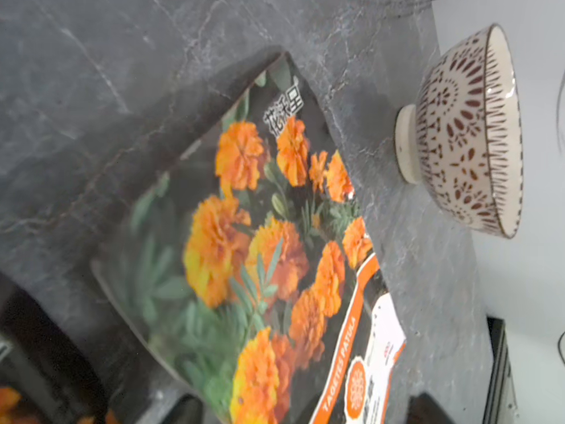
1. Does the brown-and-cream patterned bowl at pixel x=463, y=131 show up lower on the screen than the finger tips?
No.
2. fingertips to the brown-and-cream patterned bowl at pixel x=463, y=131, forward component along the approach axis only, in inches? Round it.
Roughly 4 in ahead of the tips.
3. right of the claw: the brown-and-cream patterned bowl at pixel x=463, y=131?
Yes.
